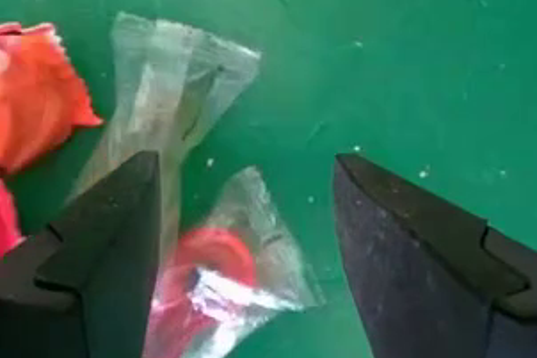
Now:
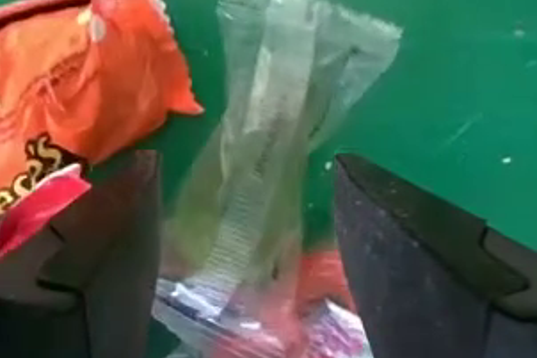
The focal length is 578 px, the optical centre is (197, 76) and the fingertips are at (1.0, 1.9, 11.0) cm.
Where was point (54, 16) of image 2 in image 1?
out of view
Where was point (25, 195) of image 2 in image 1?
out of view
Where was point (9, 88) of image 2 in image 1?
out of view
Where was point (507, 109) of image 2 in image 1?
[353, 107]
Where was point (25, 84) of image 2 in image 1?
out of view
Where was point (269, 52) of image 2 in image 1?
[151, 69]
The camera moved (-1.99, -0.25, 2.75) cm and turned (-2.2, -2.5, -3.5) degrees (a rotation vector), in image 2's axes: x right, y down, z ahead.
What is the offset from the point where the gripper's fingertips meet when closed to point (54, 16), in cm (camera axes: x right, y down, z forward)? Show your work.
Same point in image 1: out of view, so can't triangulate
Estimated depth ≈ 11.2 cm
Right of the camera = (x - centre x) × depth / focal length = (54 - 197) × 11.2 / 578 = -2.8 cm
Down from the camera = (y - centre y) × depth / focal length = (16 - 76) × 11.2 / 578 = -1.2 cm
From the fingertips = (right, down, depth) - fingertips = (-2.8, -1.2, 11.2) - (1.0, 1.9, 11.0) = (-3.8, -3.1, 0.2) cm
Between the fingers? no
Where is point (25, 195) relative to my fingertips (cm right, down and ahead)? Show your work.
Same point in image 1: out of view, so can't triangulate
Estimated depth ≈ 10.8 cm
Right of the camera = (x - centre x) × depth / focal length = (25 - 197) × 10.8 / 578 = -3.2 cm
Down from the camera = (y - centre y) × depth / focal length = (195 - 76) × 10.8 / 578 = 2.2 cm
From the fingertips = (right, down, depth) - fingertips = (-3.2, 2.2, 10.8) - (1.0, 1.9, 11.0) = (-4.2, 0.3, -0.2) cm
Between the fingers? maybe
